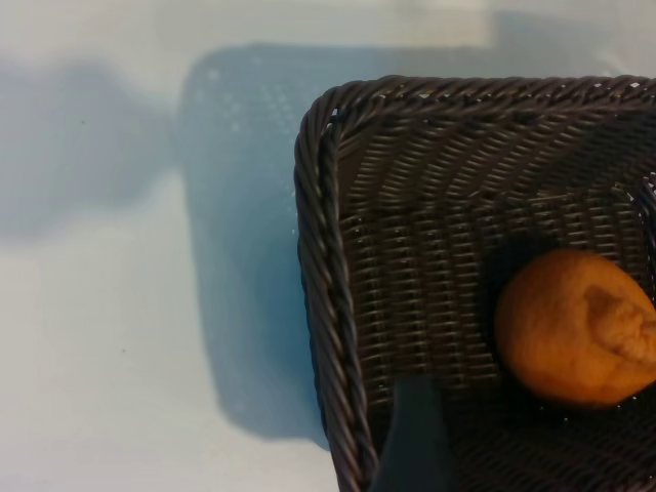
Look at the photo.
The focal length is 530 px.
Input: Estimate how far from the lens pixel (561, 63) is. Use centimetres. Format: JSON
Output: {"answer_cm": 35.2}
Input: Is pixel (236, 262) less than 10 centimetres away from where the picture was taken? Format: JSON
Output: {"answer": false}
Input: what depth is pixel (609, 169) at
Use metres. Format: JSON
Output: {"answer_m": 0.310}
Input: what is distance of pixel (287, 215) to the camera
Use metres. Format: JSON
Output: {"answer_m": 0.295}
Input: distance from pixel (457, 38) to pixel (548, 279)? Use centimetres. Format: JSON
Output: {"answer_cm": 15.9}
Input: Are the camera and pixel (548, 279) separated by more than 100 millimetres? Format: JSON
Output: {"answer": true}
